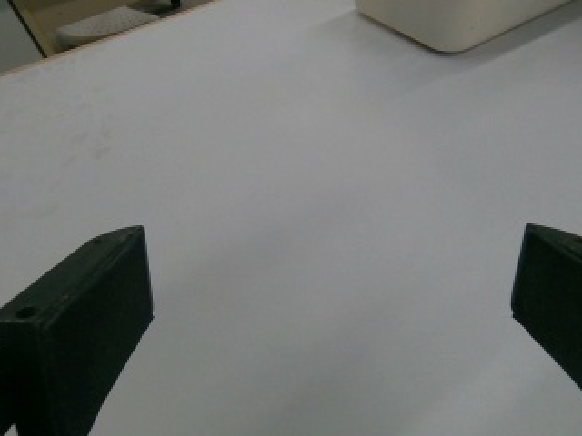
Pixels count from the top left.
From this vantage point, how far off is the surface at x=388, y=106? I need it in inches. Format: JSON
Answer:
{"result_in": 10.7}
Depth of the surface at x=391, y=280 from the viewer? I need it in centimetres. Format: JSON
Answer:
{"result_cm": 18.4}
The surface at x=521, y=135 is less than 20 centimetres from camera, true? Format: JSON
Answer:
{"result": false}
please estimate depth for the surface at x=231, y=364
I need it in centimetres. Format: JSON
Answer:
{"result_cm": 16.7}
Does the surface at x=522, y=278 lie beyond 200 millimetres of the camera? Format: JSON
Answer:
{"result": false}
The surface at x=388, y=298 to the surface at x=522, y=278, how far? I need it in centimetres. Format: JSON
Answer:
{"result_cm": 8.9}
